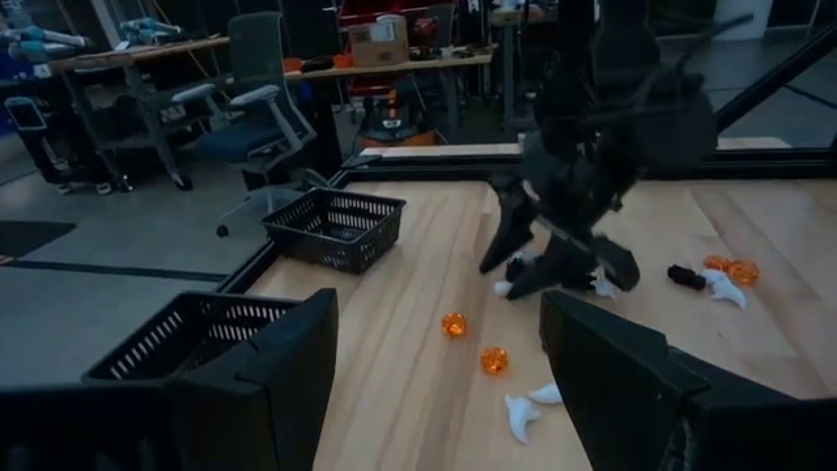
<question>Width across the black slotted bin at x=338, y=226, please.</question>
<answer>about 16.8 cm</answer>
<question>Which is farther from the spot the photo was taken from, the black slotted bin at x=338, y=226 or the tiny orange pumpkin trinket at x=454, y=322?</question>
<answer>the black slotted bin</answer>
